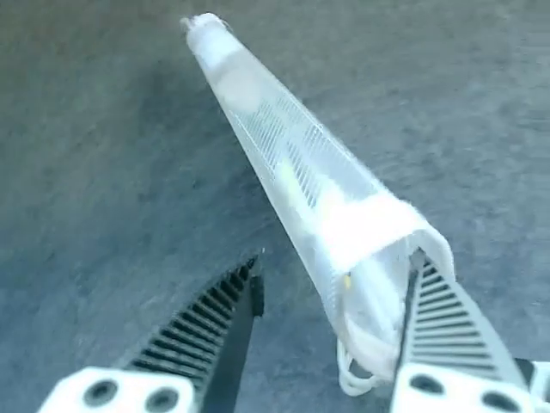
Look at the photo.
Estimate how far from the lens pixel (397,79) is. I need it in centimetres. No need to be exact.
=> 34 cm
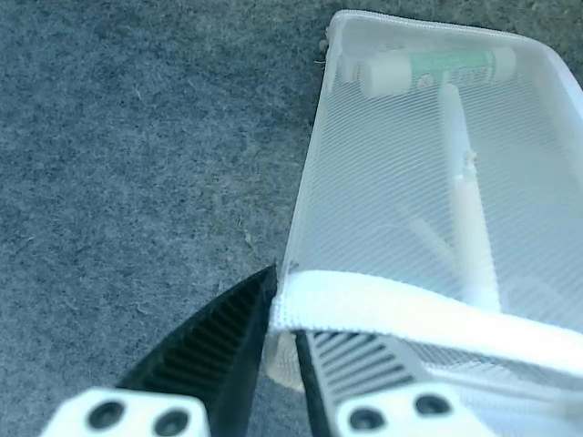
Estimate how far from the lens the glue stick near (428,68) is. I need it in centimetres. No need to be exact.
=> 24 cm
